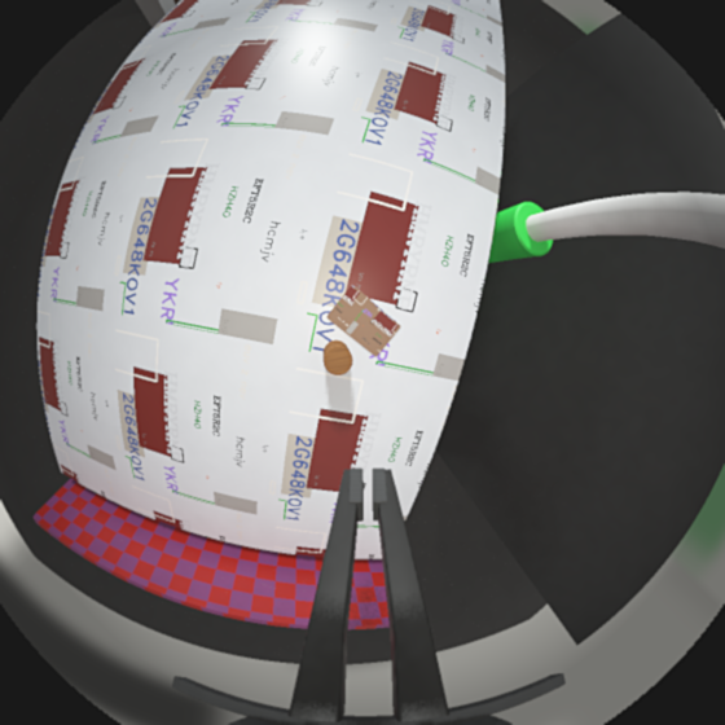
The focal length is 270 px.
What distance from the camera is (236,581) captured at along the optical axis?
358 millimetres

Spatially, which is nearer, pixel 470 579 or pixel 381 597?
pixel 381 597

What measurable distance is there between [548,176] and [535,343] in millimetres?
559

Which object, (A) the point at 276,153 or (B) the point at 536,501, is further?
(B) the point at 536,501

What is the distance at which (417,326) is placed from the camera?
1.185ft

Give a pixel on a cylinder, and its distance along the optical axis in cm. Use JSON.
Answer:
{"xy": [337, 357], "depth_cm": 30.5}

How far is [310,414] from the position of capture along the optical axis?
14.49 inches

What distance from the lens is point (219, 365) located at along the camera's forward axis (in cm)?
33.3

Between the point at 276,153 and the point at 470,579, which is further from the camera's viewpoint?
the point at 470,579

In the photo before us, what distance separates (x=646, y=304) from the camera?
30.7cm

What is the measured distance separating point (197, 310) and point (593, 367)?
73.8 centimetres

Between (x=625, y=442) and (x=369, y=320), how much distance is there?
530 mm

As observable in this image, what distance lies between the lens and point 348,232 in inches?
12.55

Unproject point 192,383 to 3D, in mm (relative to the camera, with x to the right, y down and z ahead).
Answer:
(-242, 30, 332)

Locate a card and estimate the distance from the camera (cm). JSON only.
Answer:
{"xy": [363, 321], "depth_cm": 34.8}

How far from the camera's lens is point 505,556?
1.660m

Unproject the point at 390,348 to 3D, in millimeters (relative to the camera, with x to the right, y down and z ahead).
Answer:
(37, -18, 363)

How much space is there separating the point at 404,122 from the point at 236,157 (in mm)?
247

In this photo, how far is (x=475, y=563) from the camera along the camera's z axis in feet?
5.253
